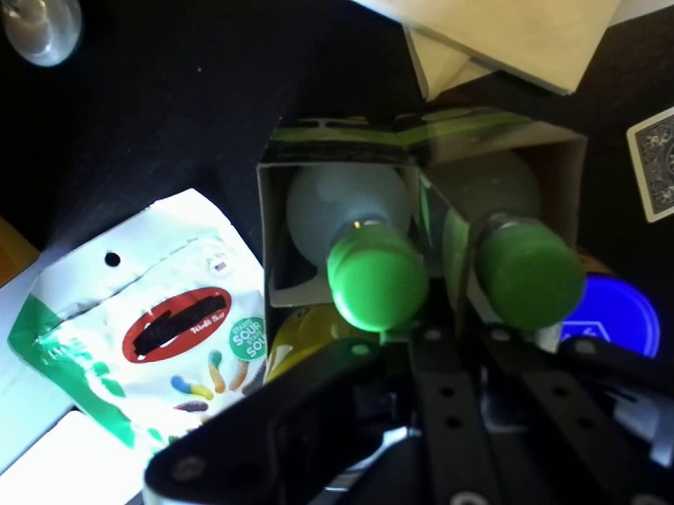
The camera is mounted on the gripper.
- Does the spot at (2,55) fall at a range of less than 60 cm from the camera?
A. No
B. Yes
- B
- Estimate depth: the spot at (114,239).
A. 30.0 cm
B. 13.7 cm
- A
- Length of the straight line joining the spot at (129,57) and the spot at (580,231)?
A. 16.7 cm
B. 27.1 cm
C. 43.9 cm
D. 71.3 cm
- B
